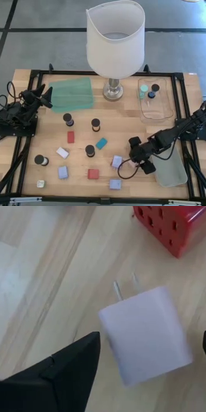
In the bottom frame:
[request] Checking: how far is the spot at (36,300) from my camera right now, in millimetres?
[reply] Around 152 millimetres
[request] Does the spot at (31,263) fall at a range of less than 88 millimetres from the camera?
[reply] No
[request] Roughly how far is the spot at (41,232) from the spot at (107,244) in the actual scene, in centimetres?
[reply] Around 5.4 centimetres
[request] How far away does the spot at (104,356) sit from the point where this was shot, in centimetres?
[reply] Around 13.2 centimetres
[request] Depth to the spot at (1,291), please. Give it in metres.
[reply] Around 0.161 metres
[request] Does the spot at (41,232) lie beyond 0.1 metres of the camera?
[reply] Yes
